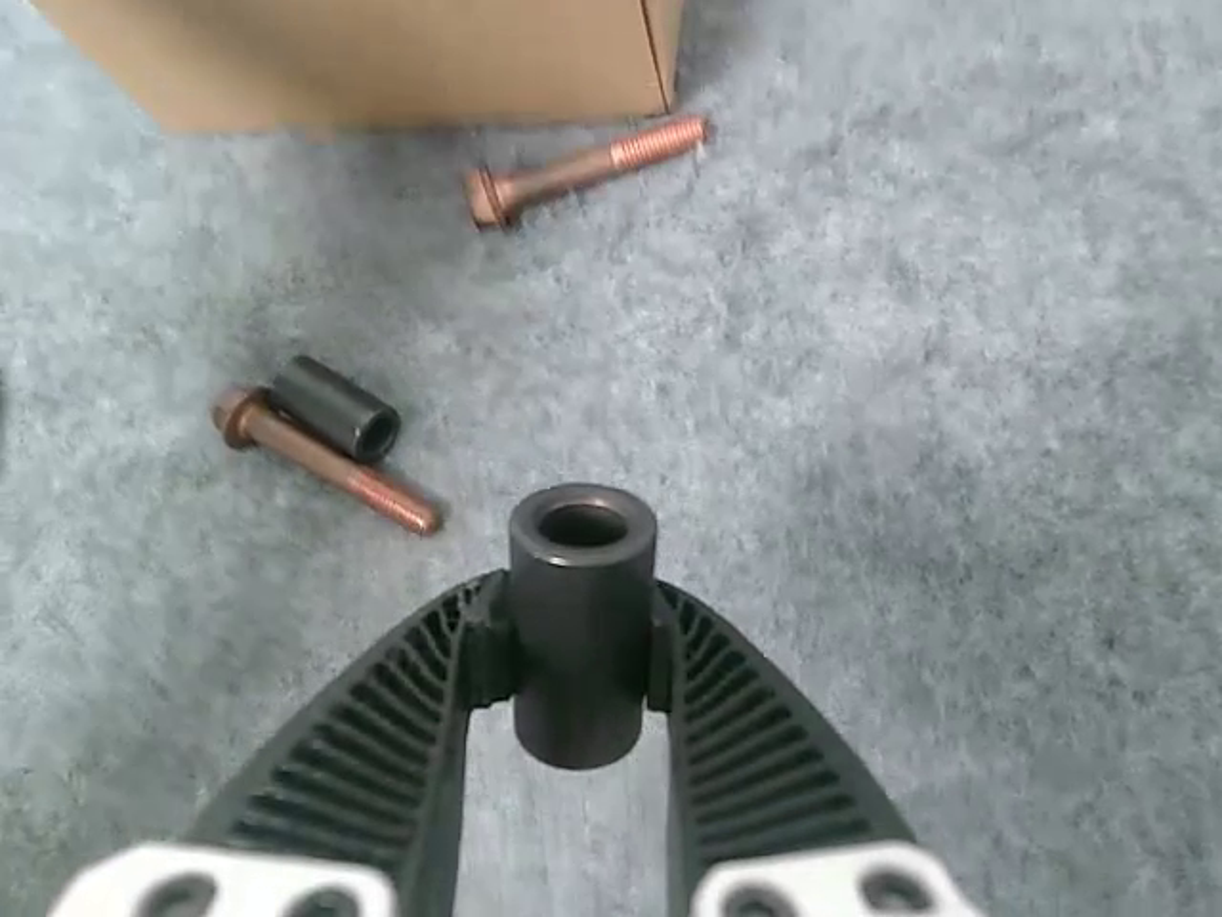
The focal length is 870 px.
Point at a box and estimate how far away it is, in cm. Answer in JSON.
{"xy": [210, 65], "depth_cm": 26.6}
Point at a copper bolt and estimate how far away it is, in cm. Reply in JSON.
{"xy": [243, 419], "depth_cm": 24.9}
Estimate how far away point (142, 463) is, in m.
0.265
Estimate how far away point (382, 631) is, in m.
0.234
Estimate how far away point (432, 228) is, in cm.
27.2
